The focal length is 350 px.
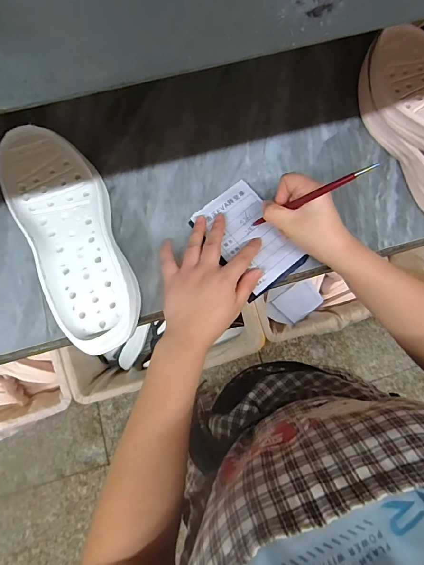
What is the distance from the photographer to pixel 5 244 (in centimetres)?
44.7

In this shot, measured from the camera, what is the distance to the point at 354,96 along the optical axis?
18.25 inches

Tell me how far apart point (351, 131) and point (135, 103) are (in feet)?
0.961

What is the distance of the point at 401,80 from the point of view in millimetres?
410

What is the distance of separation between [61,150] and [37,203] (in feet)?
0.240

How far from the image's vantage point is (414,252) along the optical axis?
2.813ft

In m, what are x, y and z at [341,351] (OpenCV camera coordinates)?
(0.497, 0.264, 1.327)

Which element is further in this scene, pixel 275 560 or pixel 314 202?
pixel 314 202

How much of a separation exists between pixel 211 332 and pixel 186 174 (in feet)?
0.685

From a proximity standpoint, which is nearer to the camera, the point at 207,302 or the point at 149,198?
the point at 207,302

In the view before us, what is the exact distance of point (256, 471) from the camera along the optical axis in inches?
9.77

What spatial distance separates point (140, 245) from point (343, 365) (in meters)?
1.118

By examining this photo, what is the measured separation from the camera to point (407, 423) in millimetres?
226

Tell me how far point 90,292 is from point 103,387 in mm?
559

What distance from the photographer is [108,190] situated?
17.74 inches

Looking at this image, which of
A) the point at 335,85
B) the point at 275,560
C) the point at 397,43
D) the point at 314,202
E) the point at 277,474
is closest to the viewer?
the point at 275,560

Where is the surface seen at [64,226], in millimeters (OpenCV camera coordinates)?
(-170, -65, 421)

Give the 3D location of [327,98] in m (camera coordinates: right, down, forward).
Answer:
(0.160, -0.254, 0.468)

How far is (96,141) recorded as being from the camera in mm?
466

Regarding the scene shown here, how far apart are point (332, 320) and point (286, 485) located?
2.277 ft

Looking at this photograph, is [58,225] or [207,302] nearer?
[207,302]

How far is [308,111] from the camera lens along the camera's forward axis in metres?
0.465

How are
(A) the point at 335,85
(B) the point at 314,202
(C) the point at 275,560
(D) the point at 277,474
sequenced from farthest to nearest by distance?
(A) the point at 335,85 > (B) the point at 314,202 > (D) the point at 277,474 > (C) the point at 275,560
